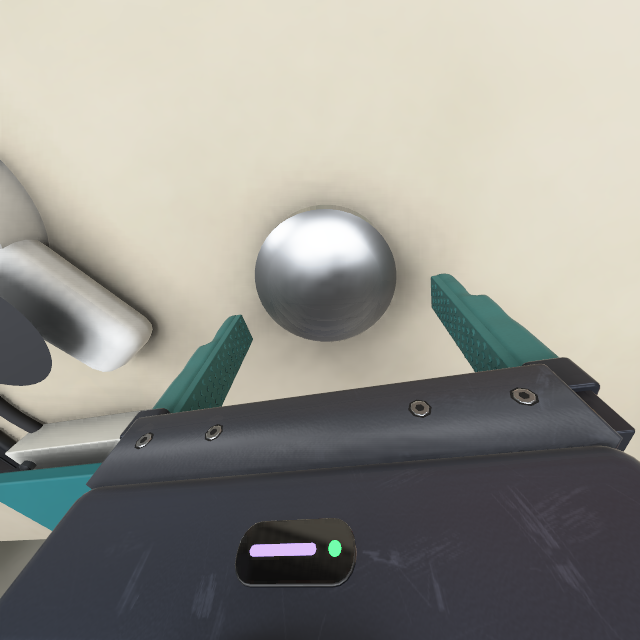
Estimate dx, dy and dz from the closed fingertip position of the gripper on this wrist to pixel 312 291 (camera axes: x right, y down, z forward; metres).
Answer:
(-0.013, -0.012, 0.007)

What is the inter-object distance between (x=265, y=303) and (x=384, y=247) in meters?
0.083

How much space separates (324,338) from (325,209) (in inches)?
3.34

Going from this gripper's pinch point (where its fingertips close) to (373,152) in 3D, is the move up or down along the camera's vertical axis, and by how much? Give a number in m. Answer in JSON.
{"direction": "up", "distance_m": 0.087}

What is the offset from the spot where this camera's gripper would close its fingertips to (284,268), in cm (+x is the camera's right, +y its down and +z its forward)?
(-2.9, -2.5, 0.0)

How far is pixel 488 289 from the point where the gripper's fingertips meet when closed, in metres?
0.114

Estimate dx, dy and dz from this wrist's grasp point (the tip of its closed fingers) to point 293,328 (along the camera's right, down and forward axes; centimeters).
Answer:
(-2.7, 1.2, 2.4)

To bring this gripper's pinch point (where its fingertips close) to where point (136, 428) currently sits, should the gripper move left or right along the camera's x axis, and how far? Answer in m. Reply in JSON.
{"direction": "left", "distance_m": 0.061}

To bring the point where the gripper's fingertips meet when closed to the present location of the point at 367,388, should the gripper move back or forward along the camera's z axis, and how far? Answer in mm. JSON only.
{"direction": "back", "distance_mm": 88}

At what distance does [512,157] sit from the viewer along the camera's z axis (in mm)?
138

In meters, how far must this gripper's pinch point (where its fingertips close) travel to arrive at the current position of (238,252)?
0.078

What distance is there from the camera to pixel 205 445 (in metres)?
0.062

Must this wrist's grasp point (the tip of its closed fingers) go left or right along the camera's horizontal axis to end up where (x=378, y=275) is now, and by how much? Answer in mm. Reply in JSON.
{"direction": "right", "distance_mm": 27}

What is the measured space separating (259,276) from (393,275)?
0.273ft

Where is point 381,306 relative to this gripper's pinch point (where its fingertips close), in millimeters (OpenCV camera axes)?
(32, -3, 13)

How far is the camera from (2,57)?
12.8cm

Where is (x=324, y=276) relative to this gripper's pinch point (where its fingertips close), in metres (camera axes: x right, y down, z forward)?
(-0.005, -0.021, 0.002)

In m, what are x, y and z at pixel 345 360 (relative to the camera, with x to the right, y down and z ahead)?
(0.022, 0.035, 0.218)

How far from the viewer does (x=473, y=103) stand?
0.128 meters

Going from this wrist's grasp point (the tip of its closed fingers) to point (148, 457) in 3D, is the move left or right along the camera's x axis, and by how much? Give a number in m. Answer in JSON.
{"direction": "left", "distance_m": 0.051}
